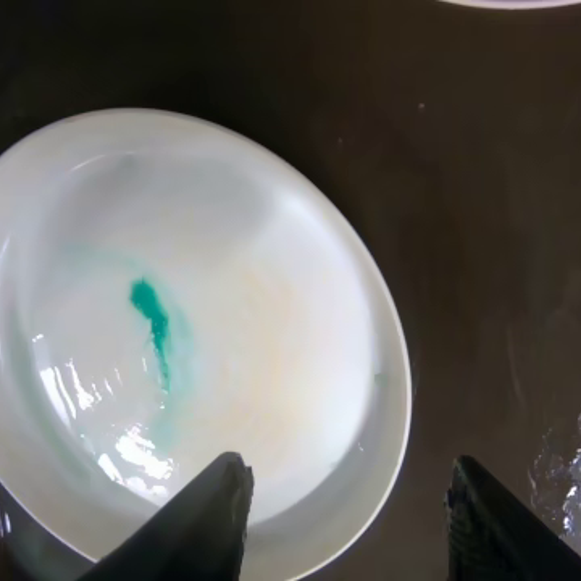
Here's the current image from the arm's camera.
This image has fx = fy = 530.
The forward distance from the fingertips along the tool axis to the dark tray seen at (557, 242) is 9.3 cm.
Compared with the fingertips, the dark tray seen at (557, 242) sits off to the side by 7.1 cm right.
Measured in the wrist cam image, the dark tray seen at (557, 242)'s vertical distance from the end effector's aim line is 1.3 cm up.
